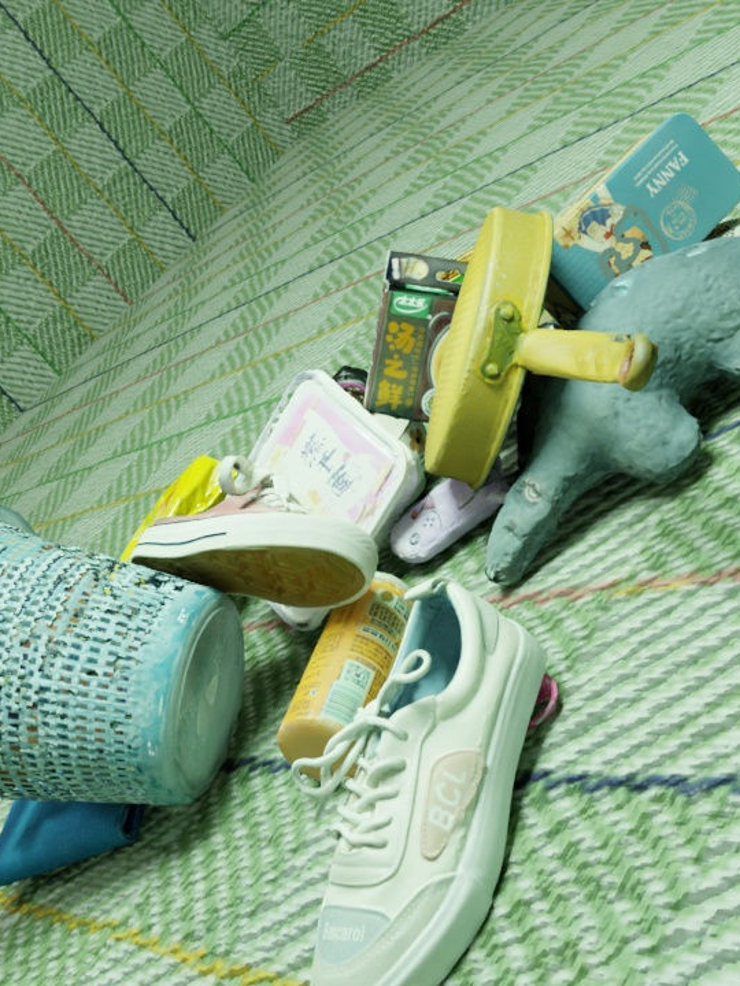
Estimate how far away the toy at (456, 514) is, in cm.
93.9
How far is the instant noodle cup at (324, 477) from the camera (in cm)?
98.6
